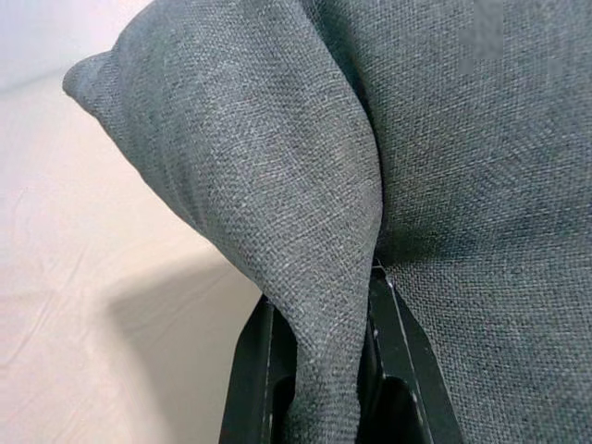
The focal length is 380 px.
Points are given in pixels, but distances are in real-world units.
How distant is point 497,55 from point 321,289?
0.058m

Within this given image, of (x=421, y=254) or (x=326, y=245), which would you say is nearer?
(x=326, y=245)

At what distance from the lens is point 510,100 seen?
76 millimetres

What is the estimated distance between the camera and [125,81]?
100mm

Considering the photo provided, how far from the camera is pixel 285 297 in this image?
0.215ft

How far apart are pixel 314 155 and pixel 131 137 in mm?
54

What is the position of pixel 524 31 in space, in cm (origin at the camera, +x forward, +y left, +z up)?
(7.4, -4.4, 3.7)

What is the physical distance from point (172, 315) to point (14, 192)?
267 millimetres

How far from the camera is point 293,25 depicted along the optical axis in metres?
0.078

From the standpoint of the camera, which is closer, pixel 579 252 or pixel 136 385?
pixel 579 252

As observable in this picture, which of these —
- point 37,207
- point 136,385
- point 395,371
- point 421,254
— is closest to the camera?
point 395,371

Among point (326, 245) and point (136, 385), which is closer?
point (326, 245)

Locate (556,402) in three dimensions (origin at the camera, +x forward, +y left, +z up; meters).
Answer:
(0.075, -0.051, -0.036)

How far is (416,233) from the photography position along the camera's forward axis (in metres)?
0.092

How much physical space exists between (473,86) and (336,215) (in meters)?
0.039

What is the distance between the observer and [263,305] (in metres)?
0.073

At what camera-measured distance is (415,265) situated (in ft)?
0.317

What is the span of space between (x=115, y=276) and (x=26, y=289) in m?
0.079

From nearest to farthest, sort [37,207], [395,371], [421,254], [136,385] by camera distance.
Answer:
[395,371] → [421,254] → [136,385] → [37,207]

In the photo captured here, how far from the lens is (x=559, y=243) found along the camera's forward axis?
8.3 centimetres

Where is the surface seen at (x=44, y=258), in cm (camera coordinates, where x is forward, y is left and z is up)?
(36.8, 25.0, -3.7)

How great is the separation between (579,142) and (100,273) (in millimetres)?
378

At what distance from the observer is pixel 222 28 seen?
7.9 centimetres
